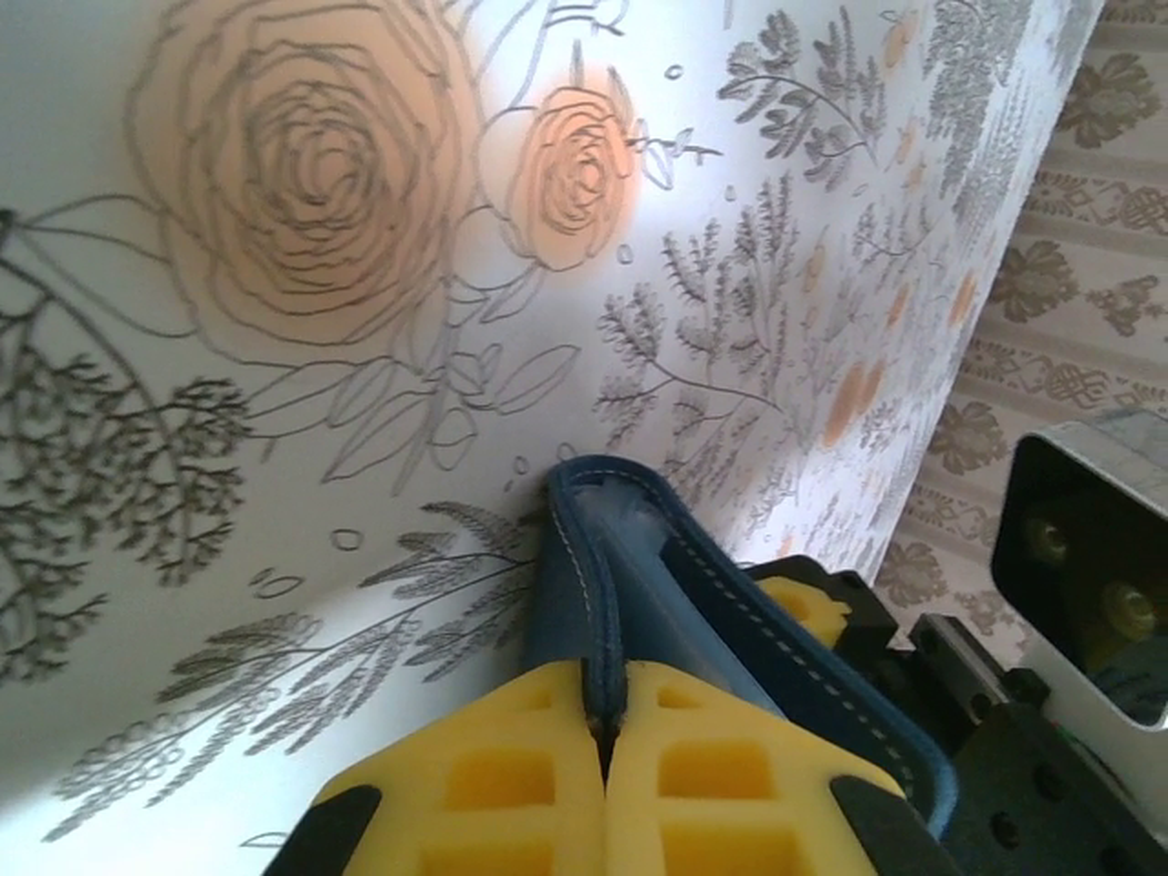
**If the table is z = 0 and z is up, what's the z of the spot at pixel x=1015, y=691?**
85 mm

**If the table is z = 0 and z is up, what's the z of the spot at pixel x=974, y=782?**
84 mm

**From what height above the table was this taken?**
68 mm

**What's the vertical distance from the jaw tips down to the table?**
35 mm

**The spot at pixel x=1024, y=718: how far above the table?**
87 mm

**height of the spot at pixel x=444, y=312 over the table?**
0 mm

